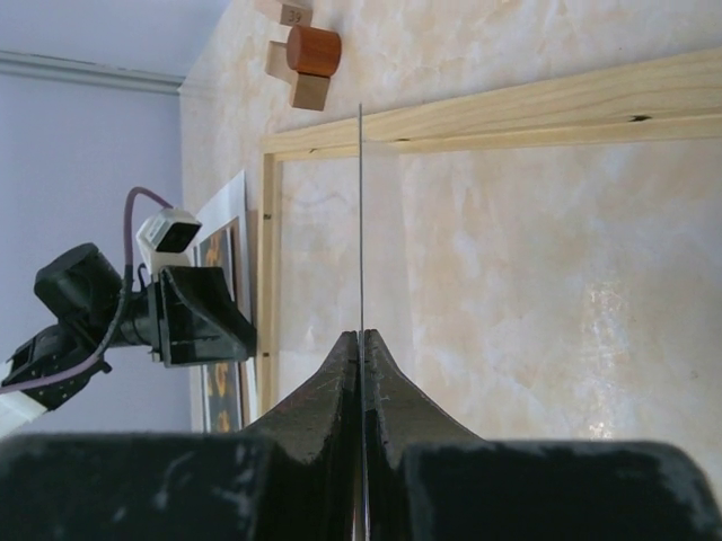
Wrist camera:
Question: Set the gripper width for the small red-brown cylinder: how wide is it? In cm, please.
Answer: About 4 cm.

